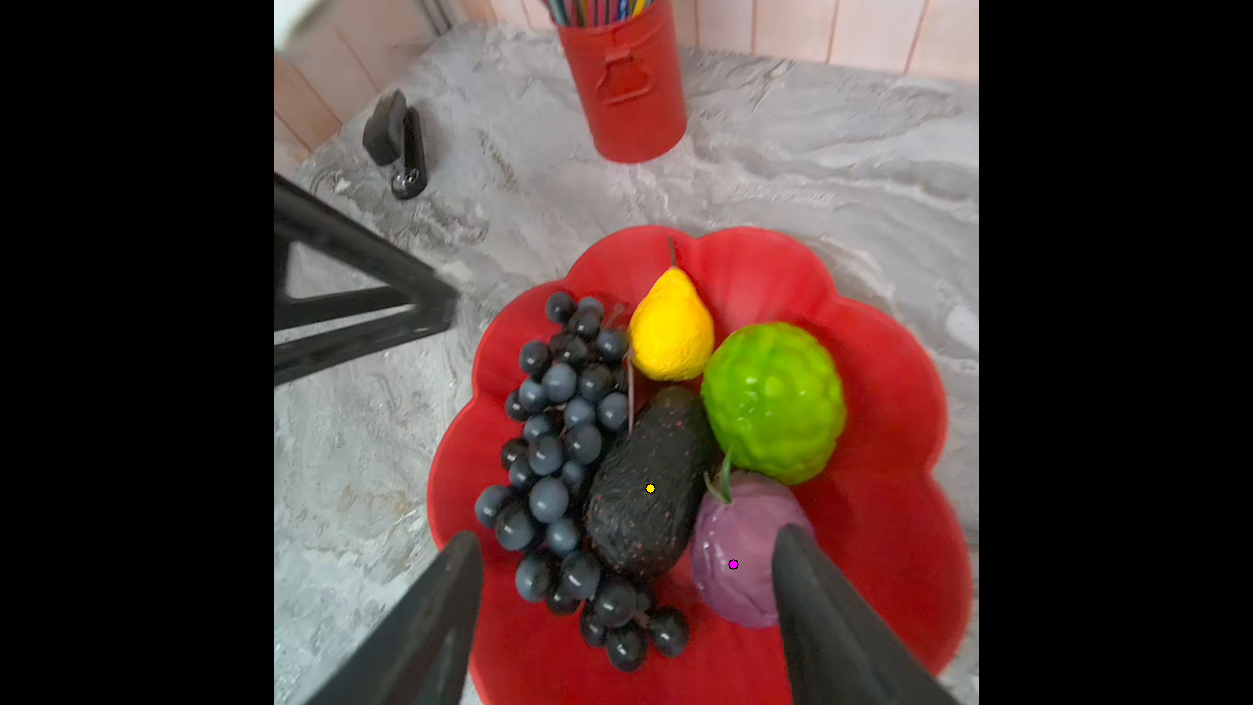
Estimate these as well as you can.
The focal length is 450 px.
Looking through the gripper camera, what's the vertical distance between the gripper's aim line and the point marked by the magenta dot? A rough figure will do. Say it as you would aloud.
Down by nine centimetres

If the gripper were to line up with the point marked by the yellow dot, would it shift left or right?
Right

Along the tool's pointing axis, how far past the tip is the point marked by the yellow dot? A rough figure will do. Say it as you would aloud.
Nine centimetres

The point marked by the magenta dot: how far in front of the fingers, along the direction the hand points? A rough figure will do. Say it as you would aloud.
Six centimetres

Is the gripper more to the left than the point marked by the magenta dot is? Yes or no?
Yes

